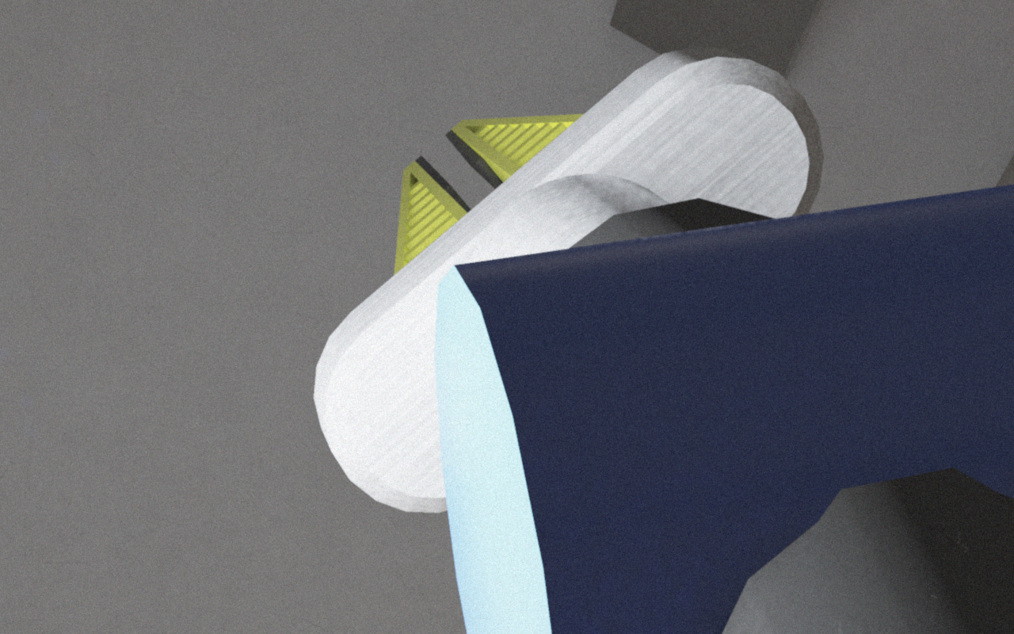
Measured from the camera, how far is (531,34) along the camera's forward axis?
2068 millimetres

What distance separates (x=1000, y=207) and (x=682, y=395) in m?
0.062

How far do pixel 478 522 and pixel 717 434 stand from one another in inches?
2.15

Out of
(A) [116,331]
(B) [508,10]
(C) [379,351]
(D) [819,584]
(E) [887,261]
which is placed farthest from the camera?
(B) [508,10]

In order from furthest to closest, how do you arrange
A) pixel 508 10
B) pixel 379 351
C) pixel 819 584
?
pixel 508 10
pixel 379 351
pixel 819 584

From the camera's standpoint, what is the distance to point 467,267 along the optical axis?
1.034 ft

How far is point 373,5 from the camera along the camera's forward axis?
206.2cm

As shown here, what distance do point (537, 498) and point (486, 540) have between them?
45 mm

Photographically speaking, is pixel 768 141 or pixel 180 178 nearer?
pixel 768 141

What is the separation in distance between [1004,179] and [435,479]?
62.42 inches

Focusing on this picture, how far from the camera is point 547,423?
28.5 centimetres

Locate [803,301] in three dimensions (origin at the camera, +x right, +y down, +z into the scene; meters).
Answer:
(0.039, -0.002, 0.300)

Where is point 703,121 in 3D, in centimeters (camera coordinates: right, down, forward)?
(4.0, -3.9, 46.3)

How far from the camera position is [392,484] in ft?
1.535

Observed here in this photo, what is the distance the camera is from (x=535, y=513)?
28.1 centimetres

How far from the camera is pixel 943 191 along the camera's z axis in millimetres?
2053

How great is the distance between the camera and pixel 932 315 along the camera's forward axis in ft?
0.979

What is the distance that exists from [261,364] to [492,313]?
5.404 ft

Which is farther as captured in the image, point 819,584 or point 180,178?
point 180,178

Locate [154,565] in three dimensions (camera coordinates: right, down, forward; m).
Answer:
(-0.287, 0.202, 1.862)

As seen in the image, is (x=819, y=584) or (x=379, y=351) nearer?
(x=819, y=584)

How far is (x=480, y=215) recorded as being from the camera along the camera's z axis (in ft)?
1.552
